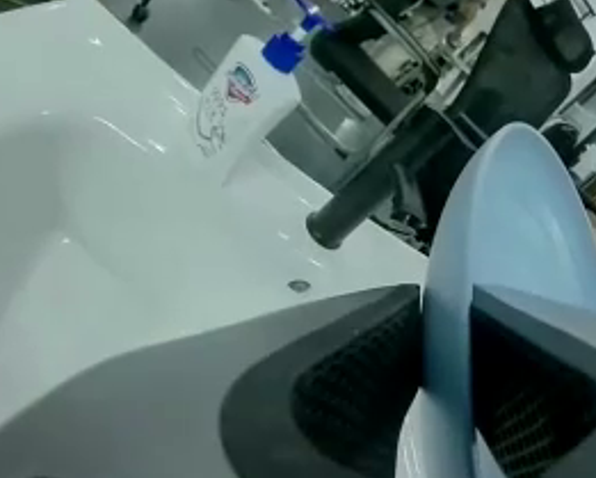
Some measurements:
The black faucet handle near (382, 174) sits 31 centimeters from the camera.
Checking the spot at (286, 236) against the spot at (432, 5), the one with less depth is the spot at (286, 236).
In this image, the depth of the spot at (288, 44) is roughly 24 centimeters.
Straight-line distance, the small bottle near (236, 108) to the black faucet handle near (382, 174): 14 centimeters.
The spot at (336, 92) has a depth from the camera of 213 centimeters.
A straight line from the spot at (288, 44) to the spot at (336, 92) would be 206 centimeters long.
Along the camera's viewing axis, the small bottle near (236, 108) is 27 centimeters out.
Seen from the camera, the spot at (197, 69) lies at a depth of 127 centimeters.
